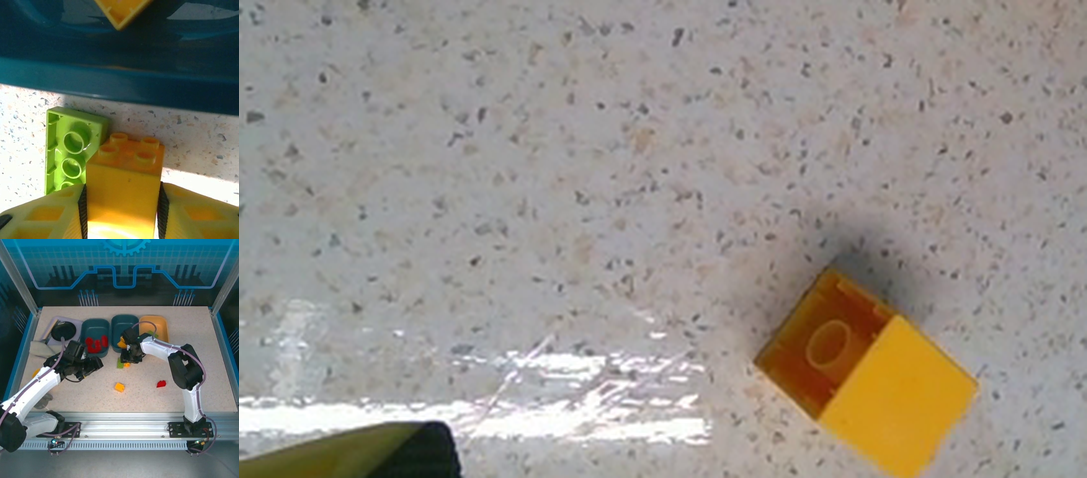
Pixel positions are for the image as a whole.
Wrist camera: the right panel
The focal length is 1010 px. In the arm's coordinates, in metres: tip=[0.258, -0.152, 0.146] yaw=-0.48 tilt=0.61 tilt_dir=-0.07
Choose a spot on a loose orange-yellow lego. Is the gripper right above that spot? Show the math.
Loose orange-yellow lego: at (866, 375)
Spot straight below the gripper: (454, 141)
Offset right in the image ≈ 0.081 m
Offset up in the image ≈ -0.060 m
Image right, in the arm's axes = (cos(yaw), sin(yaw)) = (cos(-0.48), sin(-0.48)) = (0.887, -0.462)
Image up, in the arm's axes = (-sin(yaw), cos(yaw)) = (0.462, 0.887)
Move = offset right * image right + offset up * image up = 0.081 * (0.887, -0.462) + (-0.060) * (0.462, 0.887) = (0.044, -0.091) m
Target = tip + move = (0.258, -0.152) + (0.044, -0.091) = (0.302, -0.243) m
Length of the move = sqrt(0.044^2 + (-0.091)^2) = 0.101 m
Lined up (within 0.02 m)? 0.101 >= 0.02, so no
